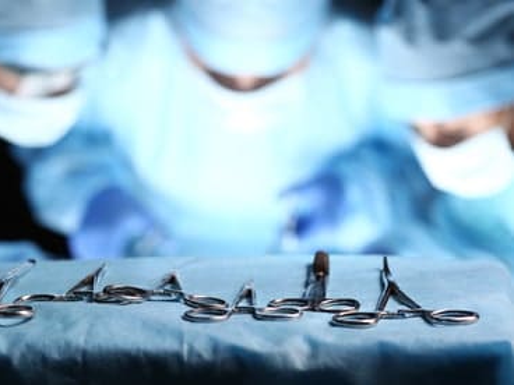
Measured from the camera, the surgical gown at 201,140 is one hundred eighty-seven centimetres away.
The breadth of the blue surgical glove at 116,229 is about nine centimetres.
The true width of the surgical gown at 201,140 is forty-five centimetres.
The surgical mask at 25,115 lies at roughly one hundred ninety-one centimetres from the camera.
